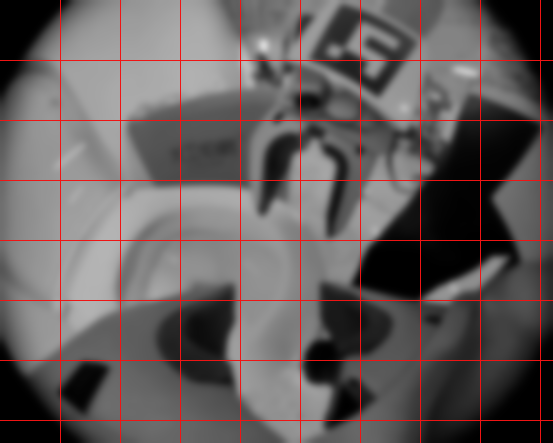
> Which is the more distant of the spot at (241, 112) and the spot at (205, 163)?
The spot at (205, 163).
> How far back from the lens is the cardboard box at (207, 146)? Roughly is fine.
49 cm.
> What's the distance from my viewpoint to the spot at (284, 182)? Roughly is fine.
68 cm.
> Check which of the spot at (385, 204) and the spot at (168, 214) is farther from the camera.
The spot at (385, 204).
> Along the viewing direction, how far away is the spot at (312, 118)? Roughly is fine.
11 cm.
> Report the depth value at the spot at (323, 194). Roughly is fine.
98 cm.
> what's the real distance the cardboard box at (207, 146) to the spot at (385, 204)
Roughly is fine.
133 cm.
